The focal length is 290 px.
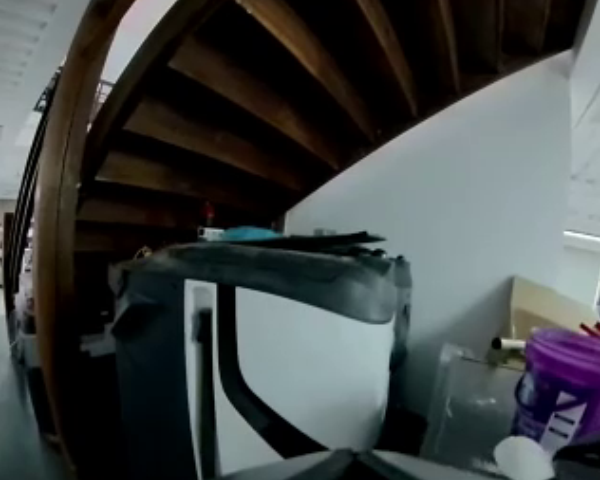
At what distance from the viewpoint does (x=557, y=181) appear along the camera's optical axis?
3.990ft

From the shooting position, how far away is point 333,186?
6.084 ft

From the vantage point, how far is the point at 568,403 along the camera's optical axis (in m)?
0.197

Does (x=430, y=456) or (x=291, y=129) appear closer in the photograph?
(x=430, y=456)

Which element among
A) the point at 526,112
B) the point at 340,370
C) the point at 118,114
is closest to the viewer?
the point at 340,370

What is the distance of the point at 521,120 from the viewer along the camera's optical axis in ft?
4.326

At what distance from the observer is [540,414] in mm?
226

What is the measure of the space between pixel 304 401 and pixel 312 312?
0.165 metres

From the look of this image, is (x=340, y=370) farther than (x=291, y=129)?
No

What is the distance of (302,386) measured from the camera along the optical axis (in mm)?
456

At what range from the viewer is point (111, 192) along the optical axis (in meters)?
1.294

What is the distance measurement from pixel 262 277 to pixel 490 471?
444 millimetres

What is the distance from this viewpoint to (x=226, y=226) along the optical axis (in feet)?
6.314

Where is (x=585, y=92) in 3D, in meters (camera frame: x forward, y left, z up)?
(1.243, -1.698, 1.074)

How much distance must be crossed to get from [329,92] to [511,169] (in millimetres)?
1048

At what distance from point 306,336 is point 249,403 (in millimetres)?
166

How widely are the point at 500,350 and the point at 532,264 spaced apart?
36.43 inches

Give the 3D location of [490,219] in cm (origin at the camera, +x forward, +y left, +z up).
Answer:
(137.6, -102.8, 15.8)

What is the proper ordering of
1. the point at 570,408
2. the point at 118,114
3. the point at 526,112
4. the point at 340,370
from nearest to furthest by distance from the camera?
the point at 570,408, the point at 340,370, the point at 118,114, the point at 526,112

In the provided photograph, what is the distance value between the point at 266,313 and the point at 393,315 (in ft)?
0.939

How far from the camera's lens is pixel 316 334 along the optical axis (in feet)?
1.508

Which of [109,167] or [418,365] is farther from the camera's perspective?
[418,365]

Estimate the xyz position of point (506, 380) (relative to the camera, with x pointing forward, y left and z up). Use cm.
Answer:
(47.9, -45.8, -29.9)
